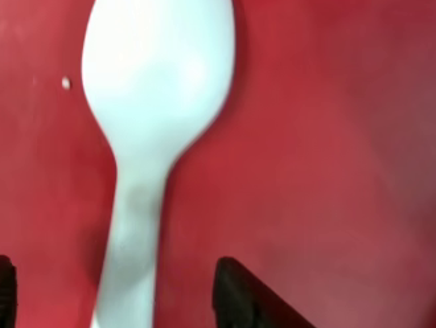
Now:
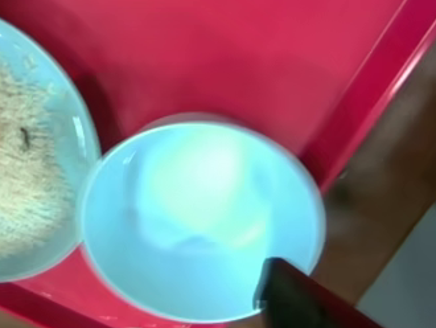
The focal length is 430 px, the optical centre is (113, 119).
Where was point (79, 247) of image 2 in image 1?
out of view
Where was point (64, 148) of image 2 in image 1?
out of view
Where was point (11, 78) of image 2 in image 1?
out of view
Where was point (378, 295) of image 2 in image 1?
out of view
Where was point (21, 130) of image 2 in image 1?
out of view
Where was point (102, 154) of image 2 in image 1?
out of view
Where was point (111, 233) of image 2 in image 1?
out of view
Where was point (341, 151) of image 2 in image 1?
out of view
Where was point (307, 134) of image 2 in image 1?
out of view
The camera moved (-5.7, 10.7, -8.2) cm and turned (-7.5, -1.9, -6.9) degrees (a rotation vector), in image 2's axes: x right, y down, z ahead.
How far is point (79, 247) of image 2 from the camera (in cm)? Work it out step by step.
In image 1: out of view, so can't triangulate
Depth ≈ 29.4 cm
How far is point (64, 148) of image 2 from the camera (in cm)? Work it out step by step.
In image 1: out of view, so can't triangulate
Depth ≈ 25.7 cm
